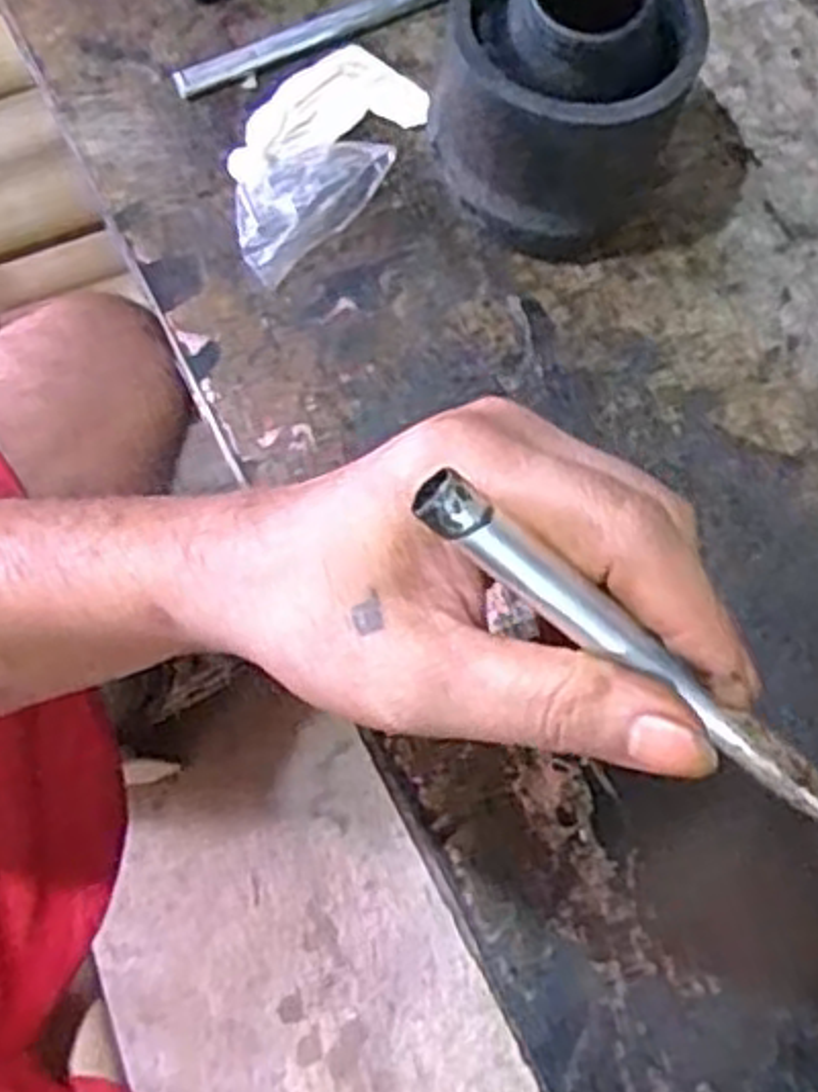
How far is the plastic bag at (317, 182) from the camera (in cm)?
53.5
